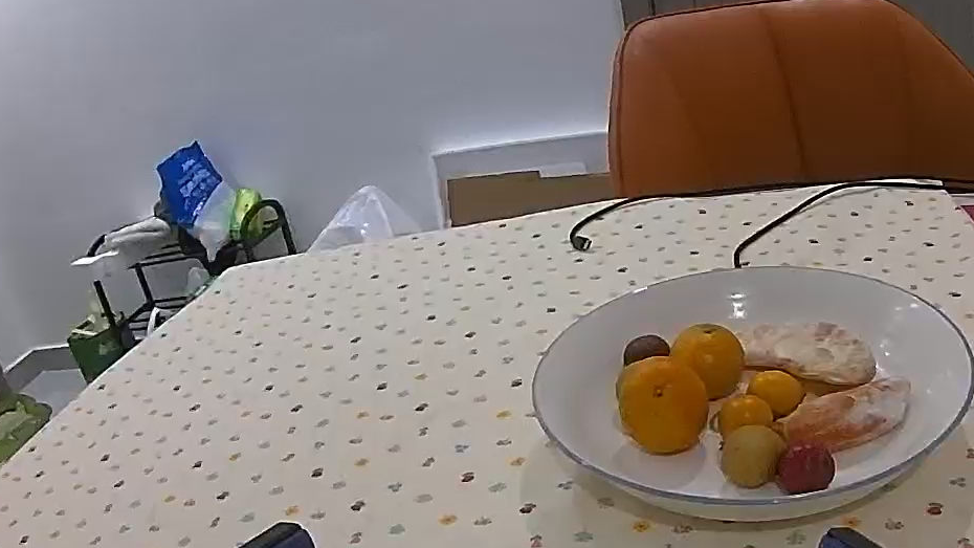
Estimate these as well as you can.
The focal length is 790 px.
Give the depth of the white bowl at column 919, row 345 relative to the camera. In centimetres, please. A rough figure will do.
37
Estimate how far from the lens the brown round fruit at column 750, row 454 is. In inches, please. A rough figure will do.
13
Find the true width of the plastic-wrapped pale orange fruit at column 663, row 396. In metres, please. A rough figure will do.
0.04
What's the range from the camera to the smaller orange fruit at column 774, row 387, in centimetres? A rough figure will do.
36
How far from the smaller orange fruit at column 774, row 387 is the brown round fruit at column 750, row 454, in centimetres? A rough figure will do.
5
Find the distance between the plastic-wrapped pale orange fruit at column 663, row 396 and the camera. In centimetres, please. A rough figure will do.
35
